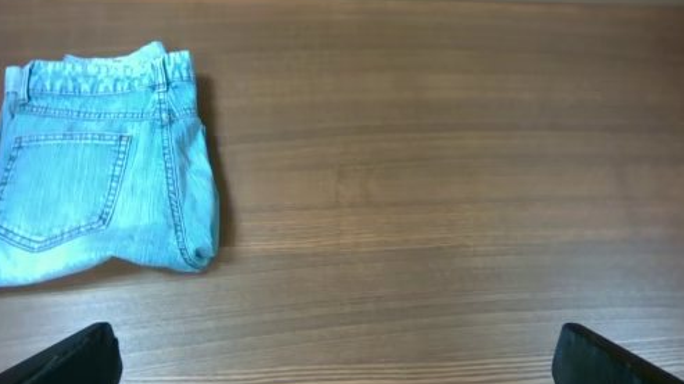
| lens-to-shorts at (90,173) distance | 46.2 centimeters |
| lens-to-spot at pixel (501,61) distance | 63.9 centimeters |
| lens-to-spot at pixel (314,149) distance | 55.3 centimeters |
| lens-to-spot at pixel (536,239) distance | 53.6 centimeters |
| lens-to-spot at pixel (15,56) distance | 56.4 centimeters |
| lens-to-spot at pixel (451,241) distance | 52.3 centimeters |
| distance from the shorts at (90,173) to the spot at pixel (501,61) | 54.5 centimeters |
